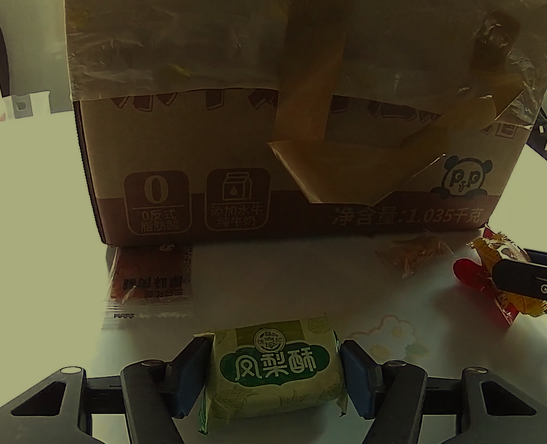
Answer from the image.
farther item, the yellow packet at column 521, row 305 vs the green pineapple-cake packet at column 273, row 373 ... the yellow packet
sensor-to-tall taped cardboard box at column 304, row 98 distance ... 163mm
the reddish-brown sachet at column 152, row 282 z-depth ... 188mm
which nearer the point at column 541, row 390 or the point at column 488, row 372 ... the point at column 488, row 372
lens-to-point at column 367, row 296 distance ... 198mm
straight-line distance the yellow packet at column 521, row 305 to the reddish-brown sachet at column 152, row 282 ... 212mm
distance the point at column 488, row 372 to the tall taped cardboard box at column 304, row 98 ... 133mm
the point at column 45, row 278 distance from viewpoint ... 181mm
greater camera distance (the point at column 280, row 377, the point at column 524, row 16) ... the point at column 524, row 16
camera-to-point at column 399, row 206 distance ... 231mm
